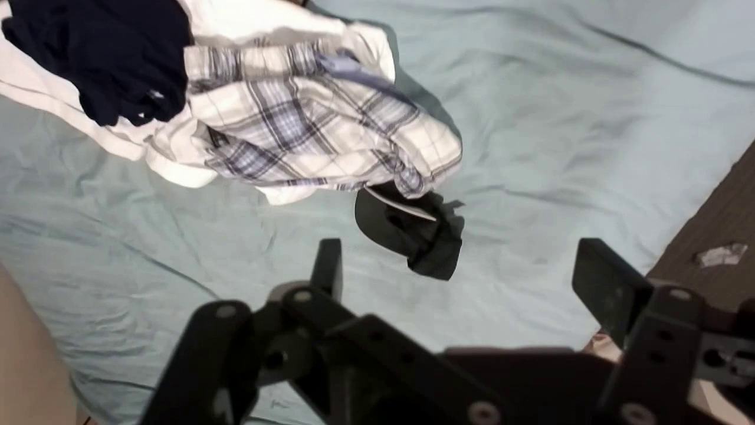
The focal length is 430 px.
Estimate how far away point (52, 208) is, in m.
0.950
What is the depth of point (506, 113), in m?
0.604
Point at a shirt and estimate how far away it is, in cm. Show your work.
Location: (308, 130)
Edge pixels: (189, 103), (441, 123)
Span in the image = sqrt((441 - 189)^2 + (123 - 103)^2) = 253 px
True span ≈ 32.2 cm
Distance from the camera = focal length * true span / span in the image = 430 * 32.2 / 253 = 54.7 cm
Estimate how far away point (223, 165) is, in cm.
57.3
